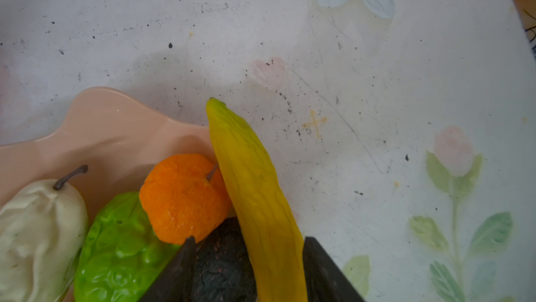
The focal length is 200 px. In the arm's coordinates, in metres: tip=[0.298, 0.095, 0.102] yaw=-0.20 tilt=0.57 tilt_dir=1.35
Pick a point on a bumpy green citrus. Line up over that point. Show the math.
Bumpy green citrus: pixel (118, 255)
Where the gripper would land: (247, 242)
Gap right in the image ≈ -0.073 m
Gap up in the image ≈ -0.010 m
Image right, in the arm's axes = (cos(yaw), sin(yaw)) = (cos(-0.20), sin(-0.20)) = (0.980, -0.199)
Image up, in the arm's axes = (-sin(yaw), cos(yaw)) = (0.199, 0.980)
Move = gap right × image right + gap up × image up = -0.073 × (0.980, -0.199) + (-0.010) × (0.199, 0.980) = (-0.074, 0.005) m
Target = tip + move = (0.298, 0.095) + (-0.074, 0.005) = (0.224, 0.100) m
Length of the move = √((-0.074)² + 0.005²) = 0.074 m
Lined up before moving (within 0.02 m)? 0.074 ≥ 0.02, so no
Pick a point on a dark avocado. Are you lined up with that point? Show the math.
Dark avocado: pixel (221, 264)
Where the gripper would land: (247, 242)
Gap right in the image ≈ -0.016 m
Gap up in the image ≈ -0.021 m
Image right, in the arm's axes = (cos(yaw), sin(yaw)) = (cos(-0.20), sin(-0.20)) = (0.980, -0.199)
Image up, in the arm's axes = (-sin(yaw), cos(yaw)) = (0.199, 0.980)
Move = gap right × image right + gap up × image up = -0.016 × (0.980, -0.199) + (-0.021) × (0.199, 0.980) = (-0.020, -0.017) m
Target = tip + move = (0.298, 0.095) + (-0.020, -0.017) = (0.278, 0.078) m
Length of the move = √((-0.020)² + (-0.017)²) = 0.026 m
Lined up (within 0.02 m)? 0.026 ≥ 0.02, so no
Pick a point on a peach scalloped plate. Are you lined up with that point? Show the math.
Peach scalloped plate: pixel (109, 131)
Where the gripper would land: (247, 242)
Gap right in the image ≈ -0.095 m
Gap up in the image ≈ 0.058 m
Image right, in the arm's axes = (cos(yaw), sin(yaw)) = (cos(-0.20), sin(-0.20)) = (0.980, -0.199)
Image up, in the arm's axes = (-sin(yaw), cos(yaw)) = (0.199, 0.980)
Move = gap right × image right + gap up × image up = -0.095 × (0.980, -0.199) + 0.058 × (0.199, 0.980) = (-0.082, 0.076) m
Target = tip + move = (0.298, 0.095) + (-0.082, 0.076) = (0.216, 0.171) m
Length of the move = √((-0.082)² + 0.076²) = 0.112 m
Lined up (within 0.02 m)? 0.112 ≥ 0.02, so no
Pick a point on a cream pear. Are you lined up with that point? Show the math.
Cream pear: pixel (26, 239)
Where the gripper would land: (247, 242)
Gap right in the image ≈ -0.116 m
Gap up in the image ≈ 0.002 m
Image right, in the arm's axes = (cos(yaw), sin(yaw)) = (cos(-0.20), sin(-0.20)) = (0.980, -0.199)
Image up, in the arm's axes = (-sin(yaw), cos(yaw)) = (0.199, 0.980)
Move = gap right × image right + gap up × image up = -0.116 × (0.980, -0.199) + 0.002 × (0.199, 0.980) = (-0.113, 0.025) m
Target = tip + move = (0.298, 0.095) + (-0.113, 0.025) = (0.185, 0.120) m
Length of the move = √((-0.113)² + 0.025²) = 0.116 m
Lined up (within 0.02 m)? 0.116 ≥ 0.02, so no
